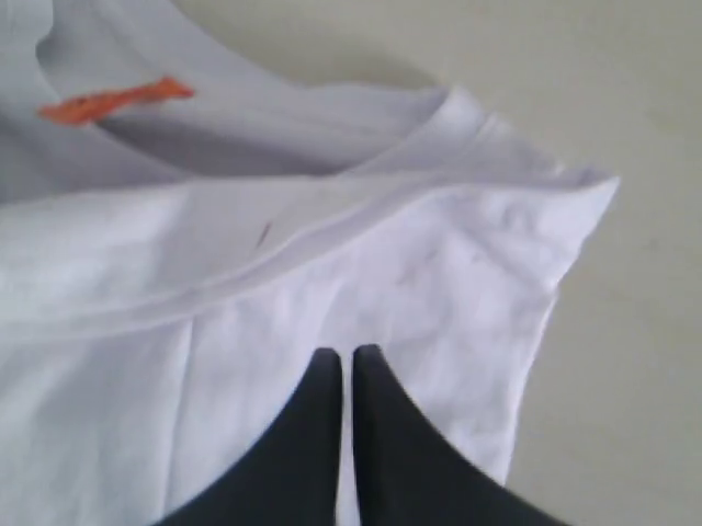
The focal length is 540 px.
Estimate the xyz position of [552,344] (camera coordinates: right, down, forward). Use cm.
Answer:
(7.1, 3.7, 19.1)

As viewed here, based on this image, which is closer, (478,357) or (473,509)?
(473,509)

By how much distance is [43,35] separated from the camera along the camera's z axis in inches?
8.22

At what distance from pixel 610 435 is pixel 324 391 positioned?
13.8 centimetres

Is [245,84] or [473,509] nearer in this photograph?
[473,509]

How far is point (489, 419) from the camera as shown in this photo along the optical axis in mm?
189

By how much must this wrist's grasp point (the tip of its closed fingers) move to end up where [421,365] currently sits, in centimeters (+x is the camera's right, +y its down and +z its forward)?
(2.6, 1.2, 7.0)

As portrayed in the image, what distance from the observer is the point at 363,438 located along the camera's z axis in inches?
3.33

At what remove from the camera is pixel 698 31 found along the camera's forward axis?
0.21m

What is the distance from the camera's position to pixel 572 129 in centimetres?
20.3

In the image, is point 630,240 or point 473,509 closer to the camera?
point 473,509

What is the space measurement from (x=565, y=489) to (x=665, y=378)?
0.05 meters

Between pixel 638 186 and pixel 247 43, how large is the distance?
157mm

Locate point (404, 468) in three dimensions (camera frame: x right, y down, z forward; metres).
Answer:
(0.007, 0.030, 0.072)

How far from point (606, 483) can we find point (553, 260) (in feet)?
0.25

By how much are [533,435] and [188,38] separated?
0.19 metres

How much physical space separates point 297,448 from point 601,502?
0.15 metres

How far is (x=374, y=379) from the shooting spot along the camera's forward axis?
0.323 ft

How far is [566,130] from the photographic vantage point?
203mm

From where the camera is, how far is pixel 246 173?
203 mm

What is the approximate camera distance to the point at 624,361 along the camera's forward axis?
7.48 inches

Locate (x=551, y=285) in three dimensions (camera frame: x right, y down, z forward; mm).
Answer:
(72, 17, 195)

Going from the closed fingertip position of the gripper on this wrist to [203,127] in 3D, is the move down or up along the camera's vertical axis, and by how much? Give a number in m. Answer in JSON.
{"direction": "up", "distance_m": 0.073}

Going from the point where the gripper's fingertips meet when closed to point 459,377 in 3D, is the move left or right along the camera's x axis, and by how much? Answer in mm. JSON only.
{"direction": "right", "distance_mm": 39}

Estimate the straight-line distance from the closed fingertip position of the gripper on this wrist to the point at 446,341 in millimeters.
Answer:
79
